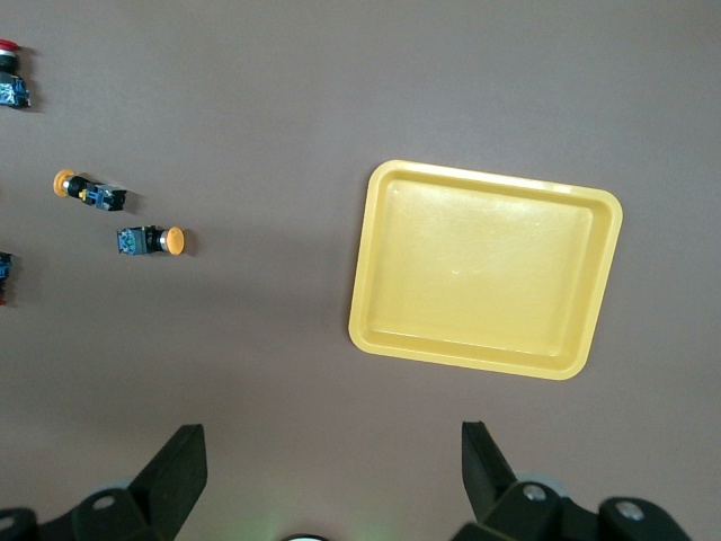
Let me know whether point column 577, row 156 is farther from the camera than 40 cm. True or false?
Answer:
true
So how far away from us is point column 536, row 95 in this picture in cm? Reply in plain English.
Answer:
Point column 536, row 95 appears at a camera distance of 56.3 cm.
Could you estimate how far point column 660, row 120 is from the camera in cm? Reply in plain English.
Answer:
Point column 660, row 120 has a depth from the camera of 56.3 cm.
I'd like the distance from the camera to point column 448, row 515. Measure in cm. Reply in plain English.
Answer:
Relative to the camera, point column 448, row 515 sits at a depth of 68.2 cm.
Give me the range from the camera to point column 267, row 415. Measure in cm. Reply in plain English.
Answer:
Point column 267, row 415 sits 66.1 cm from the camera.
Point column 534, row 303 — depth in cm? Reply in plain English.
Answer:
From where the picture was taken, point column 534, row 303 is about 61.5 cm away.
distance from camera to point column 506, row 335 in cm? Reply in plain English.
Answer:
The camera depth at point column 506, row 335 is 62.5 cm.
